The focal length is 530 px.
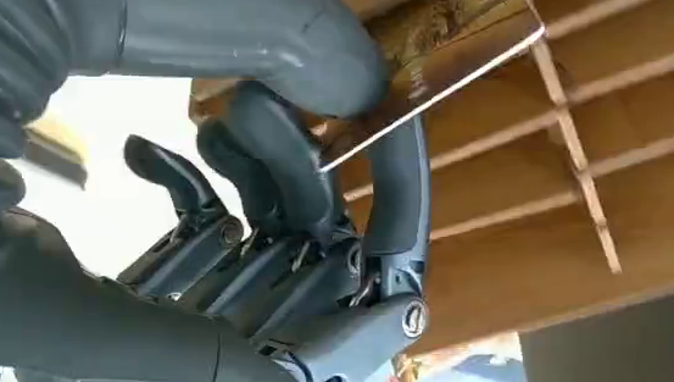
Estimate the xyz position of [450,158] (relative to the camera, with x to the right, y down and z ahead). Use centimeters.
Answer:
(3.9, -1.1, 17.6)

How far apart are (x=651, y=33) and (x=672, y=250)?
8.8 centimetres

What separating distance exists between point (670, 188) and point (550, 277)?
0.06 metres

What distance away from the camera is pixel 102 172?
328 mm

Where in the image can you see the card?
(439, 57)

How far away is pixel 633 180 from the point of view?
0.690 ft

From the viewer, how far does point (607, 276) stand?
7.85 inches

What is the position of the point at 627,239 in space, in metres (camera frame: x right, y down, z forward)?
(0.117, 0.020, 0.201)

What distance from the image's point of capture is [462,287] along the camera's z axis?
9.10 inches

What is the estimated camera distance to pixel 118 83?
27.0 cm

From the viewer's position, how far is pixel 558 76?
162mm

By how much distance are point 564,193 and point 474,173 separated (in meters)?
0.04

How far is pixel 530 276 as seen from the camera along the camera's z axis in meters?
0.22

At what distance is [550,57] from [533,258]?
0.320 feet

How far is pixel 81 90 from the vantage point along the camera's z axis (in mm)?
271
